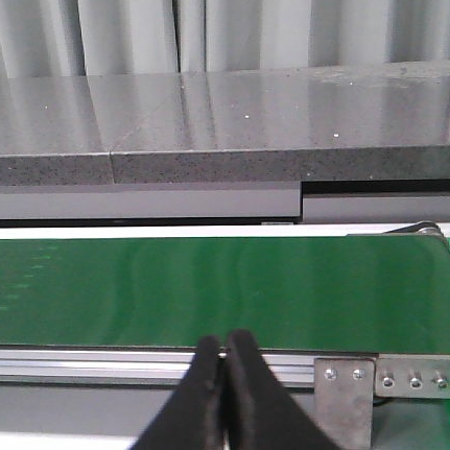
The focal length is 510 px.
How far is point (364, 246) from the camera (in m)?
0.413
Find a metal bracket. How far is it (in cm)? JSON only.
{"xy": [342, 380], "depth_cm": 29.9}
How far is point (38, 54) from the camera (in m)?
1.222
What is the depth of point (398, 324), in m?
0.320
